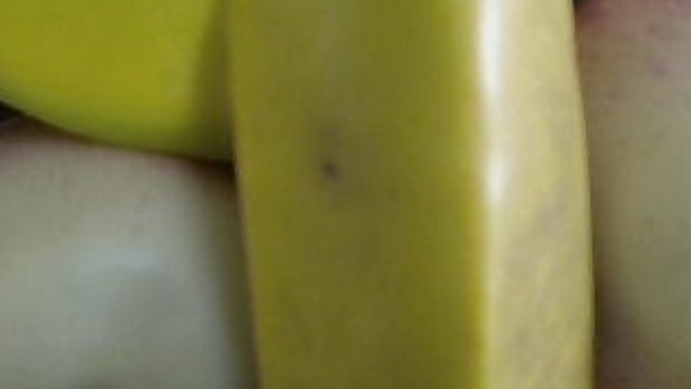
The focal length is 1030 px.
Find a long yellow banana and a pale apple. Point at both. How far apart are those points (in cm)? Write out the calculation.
Long yellow banana: at (403, 54), depth ≈ 10.1 cm
Pale apple: at (65, 381), depth ≈ 12.8 cm
Offset in the image plane ≈ 5.4 cm
Depth offset = 12.8 - 10.1 = 2.7 cm
Distance = √(offset in the image plane² + depth offset²) = √(5.4² + 2.7²) = 6.0 cm
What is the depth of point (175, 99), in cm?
13.2
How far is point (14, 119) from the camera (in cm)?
14.9
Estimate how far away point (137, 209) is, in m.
0.133
